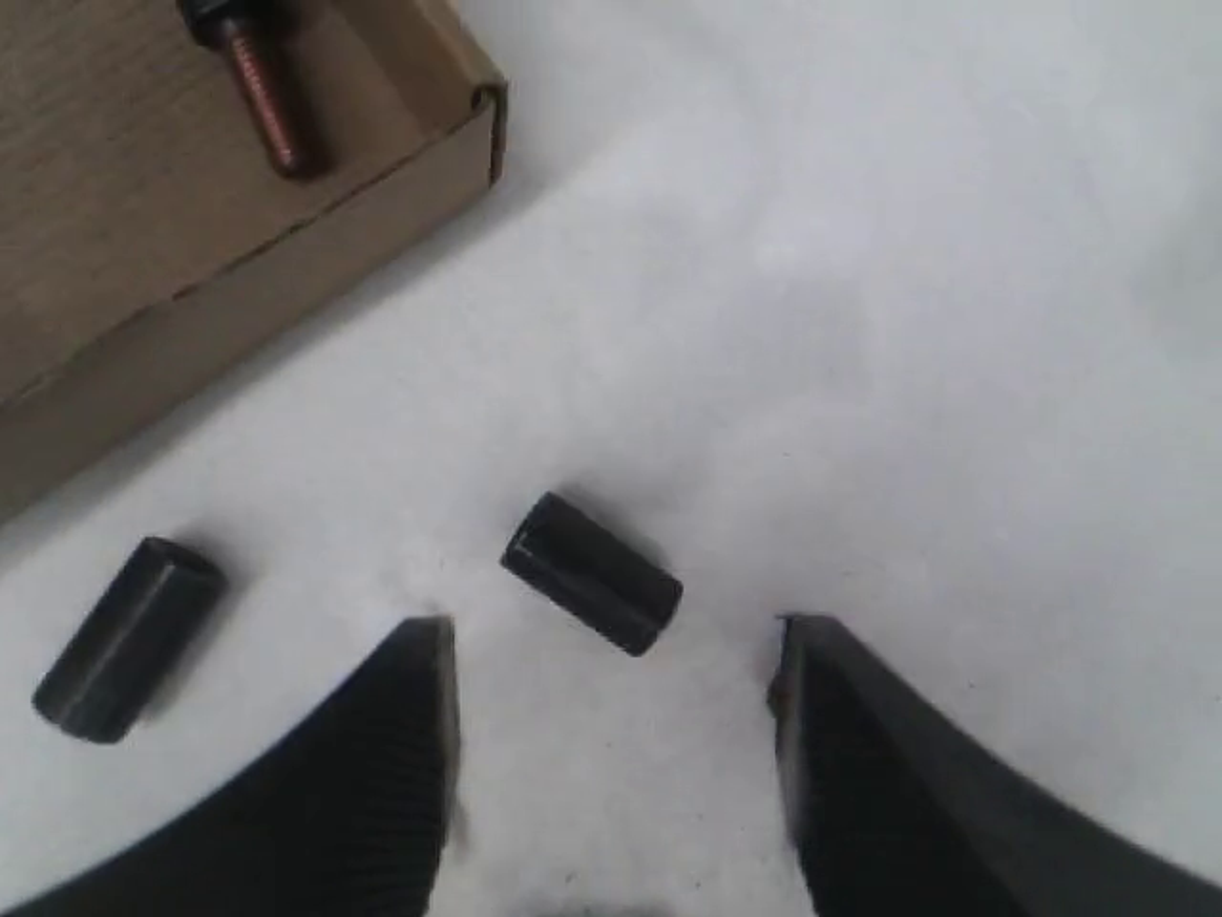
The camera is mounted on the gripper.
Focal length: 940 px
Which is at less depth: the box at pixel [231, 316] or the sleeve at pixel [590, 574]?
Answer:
box
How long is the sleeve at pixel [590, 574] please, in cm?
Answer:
3.4
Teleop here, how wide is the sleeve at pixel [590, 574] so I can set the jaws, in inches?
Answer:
0.7
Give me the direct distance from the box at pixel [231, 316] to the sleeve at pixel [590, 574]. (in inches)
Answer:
3.1
